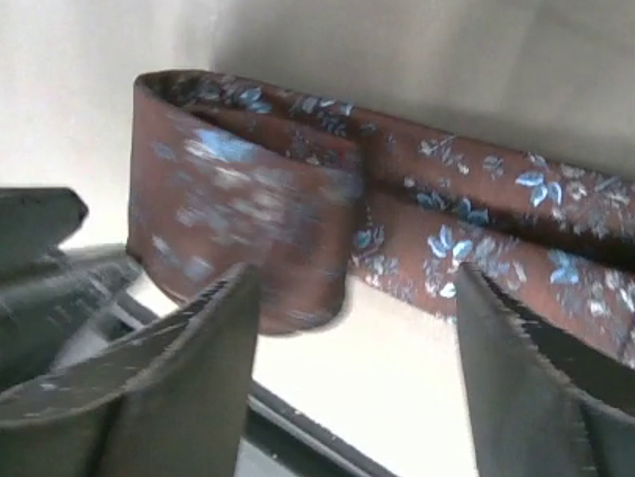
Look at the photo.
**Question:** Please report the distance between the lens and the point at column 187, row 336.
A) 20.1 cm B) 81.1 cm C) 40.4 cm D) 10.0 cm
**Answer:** D) 10.0 cm

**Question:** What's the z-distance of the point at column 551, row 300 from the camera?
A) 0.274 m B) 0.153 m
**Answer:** B) 0.153 m

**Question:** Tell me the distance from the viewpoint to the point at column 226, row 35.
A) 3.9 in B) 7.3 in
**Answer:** B) 7.3 in

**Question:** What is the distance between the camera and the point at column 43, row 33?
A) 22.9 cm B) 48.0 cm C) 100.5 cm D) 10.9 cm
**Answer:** A) 22.9 cm

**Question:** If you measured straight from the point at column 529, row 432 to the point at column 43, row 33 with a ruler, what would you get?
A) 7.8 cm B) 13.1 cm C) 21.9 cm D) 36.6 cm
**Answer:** C) 21.9 cm

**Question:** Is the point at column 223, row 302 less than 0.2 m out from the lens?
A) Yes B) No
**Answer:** A) Yes

